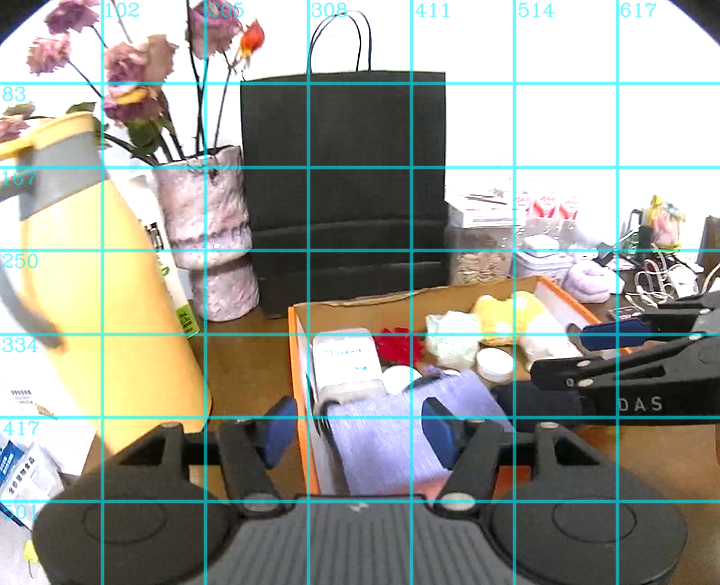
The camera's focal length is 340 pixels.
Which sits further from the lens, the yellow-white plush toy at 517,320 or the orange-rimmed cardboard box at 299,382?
The yellow-white plush toy.
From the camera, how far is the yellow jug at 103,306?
18.8 cm.
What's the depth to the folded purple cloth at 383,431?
26.0 cm.
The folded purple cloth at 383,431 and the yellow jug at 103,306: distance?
23.7 cm.
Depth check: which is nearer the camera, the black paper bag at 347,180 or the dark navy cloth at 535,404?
The dark navy cloth.
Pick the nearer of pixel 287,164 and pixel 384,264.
Pixel 287,164.
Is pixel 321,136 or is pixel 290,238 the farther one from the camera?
Pixel 290,238.
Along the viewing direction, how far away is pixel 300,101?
32.3 cm.
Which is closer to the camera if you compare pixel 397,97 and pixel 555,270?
Pixel 397,97.
